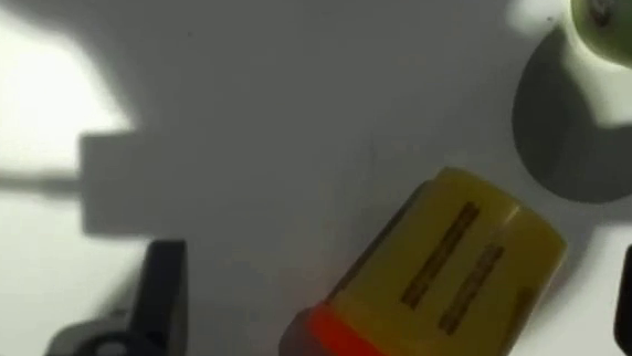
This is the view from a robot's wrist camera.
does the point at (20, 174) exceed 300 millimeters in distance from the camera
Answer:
No
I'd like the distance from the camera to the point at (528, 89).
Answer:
23 centimeters
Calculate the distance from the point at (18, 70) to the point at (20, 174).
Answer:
3 centimeters
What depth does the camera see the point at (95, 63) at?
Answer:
21 centimeters
